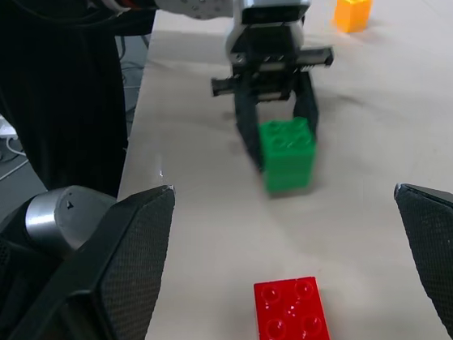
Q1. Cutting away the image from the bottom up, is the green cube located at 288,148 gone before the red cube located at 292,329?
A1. no

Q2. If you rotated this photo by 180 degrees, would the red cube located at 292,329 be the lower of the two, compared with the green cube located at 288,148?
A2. no

